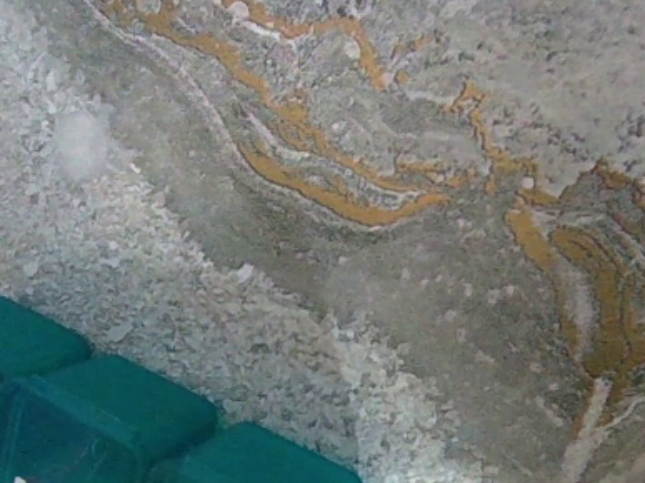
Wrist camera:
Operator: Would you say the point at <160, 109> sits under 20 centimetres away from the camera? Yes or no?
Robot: yes
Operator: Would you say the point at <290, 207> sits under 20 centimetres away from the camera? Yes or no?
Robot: yes
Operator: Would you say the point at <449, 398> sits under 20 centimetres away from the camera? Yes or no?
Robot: yes
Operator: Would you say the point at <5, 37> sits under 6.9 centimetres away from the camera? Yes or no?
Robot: no
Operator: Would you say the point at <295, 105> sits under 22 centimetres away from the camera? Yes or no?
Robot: yes
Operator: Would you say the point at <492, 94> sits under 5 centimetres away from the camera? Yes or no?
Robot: no
